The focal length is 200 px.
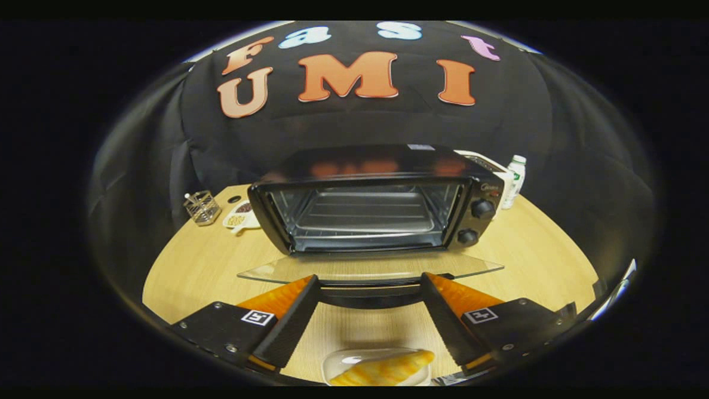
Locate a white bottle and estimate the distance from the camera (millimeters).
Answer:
(519, 177), 396 millimeters

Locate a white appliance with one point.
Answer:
(485, 163)

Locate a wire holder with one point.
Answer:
(202, 207)

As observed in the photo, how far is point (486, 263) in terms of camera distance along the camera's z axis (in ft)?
1.008

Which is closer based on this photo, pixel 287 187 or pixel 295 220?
pixel 287 187

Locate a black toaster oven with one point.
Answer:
[371,198]

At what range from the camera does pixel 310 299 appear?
0.122m

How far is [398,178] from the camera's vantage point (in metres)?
0.243

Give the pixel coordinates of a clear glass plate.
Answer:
[335,367]

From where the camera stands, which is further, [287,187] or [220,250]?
[220,250]

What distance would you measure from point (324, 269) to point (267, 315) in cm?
27.1

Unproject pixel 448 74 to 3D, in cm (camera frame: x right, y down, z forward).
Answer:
(33.1, -54.9, 51.6)

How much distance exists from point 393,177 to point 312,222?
202 millimetres

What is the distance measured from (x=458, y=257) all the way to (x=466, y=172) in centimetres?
20.3

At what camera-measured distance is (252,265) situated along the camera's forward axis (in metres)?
0.338

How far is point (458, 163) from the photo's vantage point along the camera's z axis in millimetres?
295

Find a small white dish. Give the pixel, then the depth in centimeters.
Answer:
(241,216), 51.3 centimeters

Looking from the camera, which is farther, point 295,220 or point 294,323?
point 295,220

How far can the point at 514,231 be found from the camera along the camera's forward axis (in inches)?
15.39

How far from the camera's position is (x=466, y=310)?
0.239ft

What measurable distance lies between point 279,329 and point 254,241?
1.324ft

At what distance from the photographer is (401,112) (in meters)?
0.648

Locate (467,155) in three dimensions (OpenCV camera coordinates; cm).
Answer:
(32.9, -15.5, 49.1)
